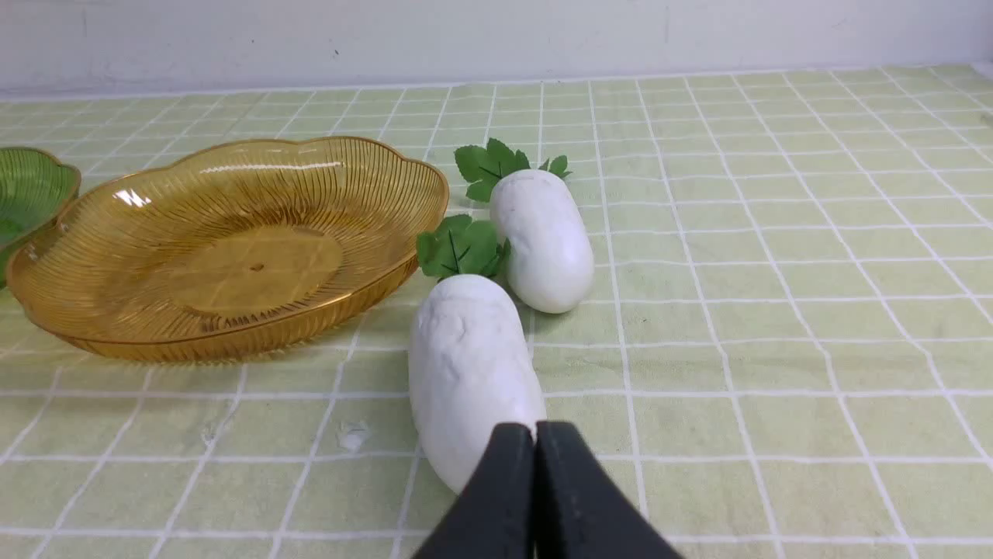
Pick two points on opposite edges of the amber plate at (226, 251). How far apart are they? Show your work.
Physical size ~ 24.1 cm
Edge pixels: (29, 319), (446, 181)
Size in the image = sqrt((446 - 29)**2 + (319 - 181)**2) = 439 px
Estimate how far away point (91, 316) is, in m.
0.393
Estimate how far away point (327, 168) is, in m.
0.510
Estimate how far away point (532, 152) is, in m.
0.592
